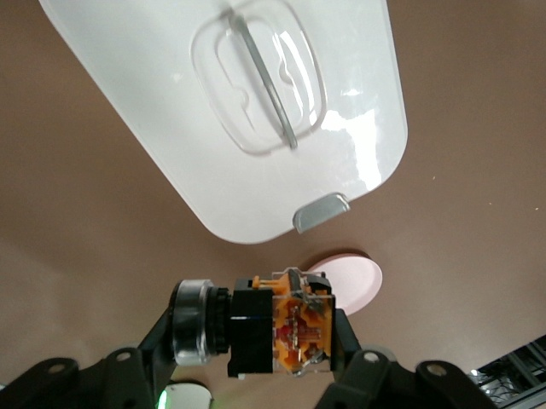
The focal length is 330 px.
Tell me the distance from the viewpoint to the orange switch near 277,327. 12.9 centimetres
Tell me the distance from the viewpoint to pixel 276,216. 35.6 centimetres
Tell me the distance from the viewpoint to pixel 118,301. 58.2 centimetres
